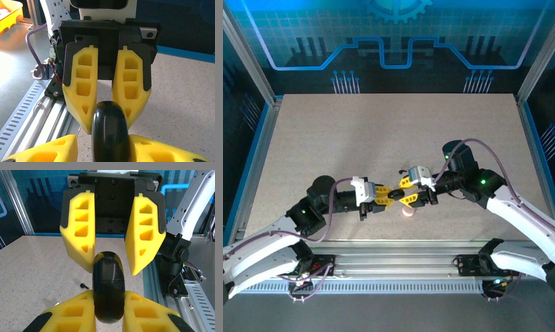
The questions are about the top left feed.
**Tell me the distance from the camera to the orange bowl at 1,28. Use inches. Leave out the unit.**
23.8

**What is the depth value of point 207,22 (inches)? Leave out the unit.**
25.3

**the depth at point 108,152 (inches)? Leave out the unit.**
3.1

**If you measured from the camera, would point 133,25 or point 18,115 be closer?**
point 133,25

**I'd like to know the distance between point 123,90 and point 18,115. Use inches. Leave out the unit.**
14.0

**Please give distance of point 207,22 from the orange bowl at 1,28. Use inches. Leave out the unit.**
32.1

